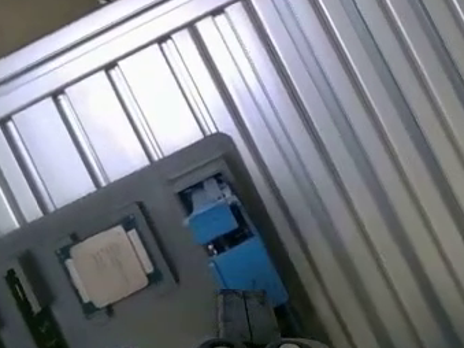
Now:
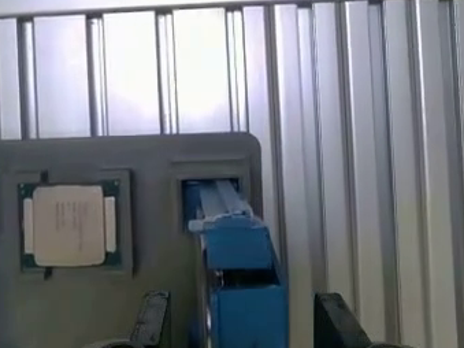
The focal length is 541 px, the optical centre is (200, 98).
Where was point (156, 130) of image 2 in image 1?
[146, 162]
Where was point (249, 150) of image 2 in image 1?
[222, 145]
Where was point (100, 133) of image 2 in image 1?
[103, 183]
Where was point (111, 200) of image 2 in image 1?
[133, 232]
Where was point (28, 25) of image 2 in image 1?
[9, 124]
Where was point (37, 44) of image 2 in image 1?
[23, 136]
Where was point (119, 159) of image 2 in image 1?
[126, 197]
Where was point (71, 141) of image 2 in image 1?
[83, 200]
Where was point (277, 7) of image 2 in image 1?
[197, 24]
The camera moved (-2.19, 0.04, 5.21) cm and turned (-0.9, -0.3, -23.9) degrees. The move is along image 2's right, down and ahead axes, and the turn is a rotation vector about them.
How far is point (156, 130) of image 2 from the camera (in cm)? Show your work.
Match in image 1: (146, 162)
Lens distortion: small
Without the rotation = (146, 162) rotated by (0.9, 0.3, 23.9) degrees = (129, 127)
Shift in x = 129 - 156 = -27 px
Pixels from centre = 129 - 200 = -71 px
Depth = (focal length * move right - pixels from centre * move ahead) / shift = (541 * (-2.19) - (-71) * 5.21) / (-27) = (-1184.79 - (-369.91)) / (-27) = -814.88 / (-27) = 30.2 cm
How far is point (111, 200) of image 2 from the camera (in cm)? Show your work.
Match in image 1: (133, 232)
Lens distortion: small
Without the rotation = (133, 232) rotated by (0.9, 0.3, 23.9) degrees = (89, 185)
Shift in x = 89 - 111 = -22 px
Pixels from centre = 89 - 200 = -111 px
Depth = (focal length * move right - pixels from centre * move ahead) / shift = (541 * (-2.19) - (-111) * 5.21) / (-22) = (-1184.79 - (-578.31)) / (-22) = -606.48 / (-22) = 27.6 cm
